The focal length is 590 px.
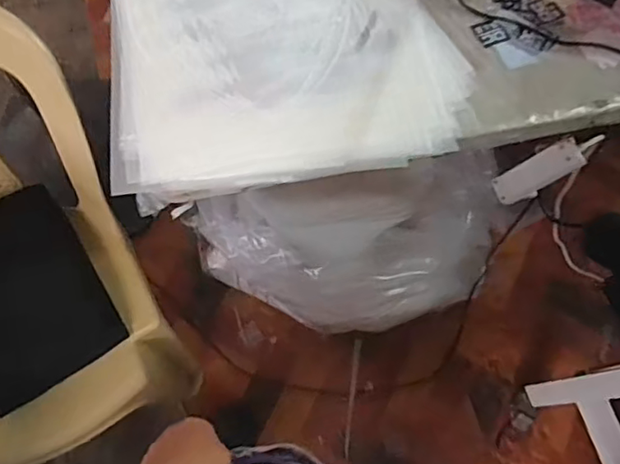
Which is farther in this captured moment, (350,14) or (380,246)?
(380,246)

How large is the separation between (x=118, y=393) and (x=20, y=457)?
15.8 cm

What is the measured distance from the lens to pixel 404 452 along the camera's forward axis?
1.32 metres

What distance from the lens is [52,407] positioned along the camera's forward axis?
87.2 cm

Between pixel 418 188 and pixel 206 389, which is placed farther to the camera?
pixel 206 389

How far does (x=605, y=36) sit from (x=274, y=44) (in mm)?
431

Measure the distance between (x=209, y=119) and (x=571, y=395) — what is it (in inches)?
37.35

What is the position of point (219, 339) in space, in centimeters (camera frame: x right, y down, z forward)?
(-21.6, 24.8, 138.5)

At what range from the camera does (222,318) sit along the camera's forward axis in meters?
1.39

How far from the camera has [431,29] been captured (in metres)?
0.75

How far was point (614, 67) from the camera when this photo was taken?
2.521ft

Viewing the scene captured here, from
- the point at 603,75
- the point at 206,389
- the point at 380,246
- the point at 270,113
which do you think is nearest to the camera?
the point at 270,113

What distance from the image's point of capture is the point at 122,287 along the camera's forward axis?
914mm

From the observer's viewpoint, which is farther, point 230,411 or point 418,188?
point 230,411

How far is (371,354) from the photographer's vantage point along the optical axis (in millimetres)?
1369

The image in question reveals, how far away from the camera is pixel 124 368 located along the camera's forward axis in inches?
35.21

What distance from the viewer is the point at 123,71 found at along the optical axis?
685 millimetres

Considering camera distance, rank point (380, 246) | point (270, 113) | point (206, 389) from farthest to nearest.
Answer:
point (206, 389)
point (380, 246)
point (270, 113)

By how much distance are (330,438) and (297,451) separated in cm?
57.1

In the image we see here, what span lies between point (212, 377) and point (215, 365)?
1.05 inches

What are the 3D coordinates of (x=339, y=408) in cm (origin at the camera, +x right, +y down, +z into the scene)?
(5.6, 37.5, 131.9)

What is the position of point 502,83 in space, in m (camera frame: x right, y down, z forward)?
(0.236, -0.186, 0.744)

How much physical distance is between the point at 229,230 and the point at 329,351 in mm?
621
